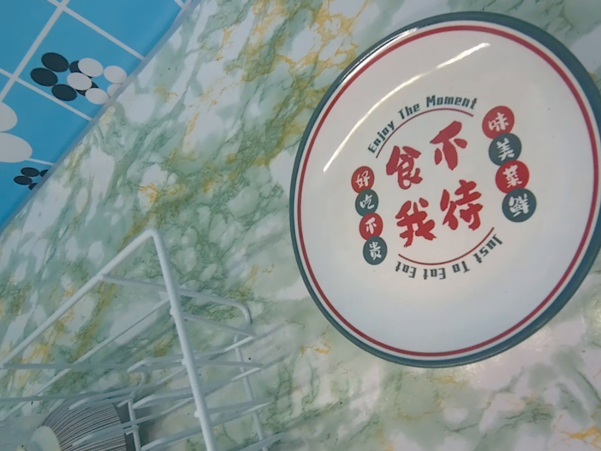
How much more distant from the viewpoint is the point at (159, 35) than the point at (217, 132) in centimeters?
11.4

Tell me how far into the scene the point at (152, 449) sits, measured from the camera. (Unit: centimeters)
37.7

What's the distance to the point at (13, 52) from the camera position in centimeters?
48.9

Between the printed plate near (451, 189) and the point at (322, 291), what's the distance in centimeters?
10.6

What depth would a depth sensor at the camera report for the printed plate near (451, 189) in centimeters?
23.3

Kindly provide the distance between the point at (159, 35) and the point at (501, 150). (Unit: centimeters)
43.7

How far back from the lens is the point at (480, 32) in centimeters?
22.2

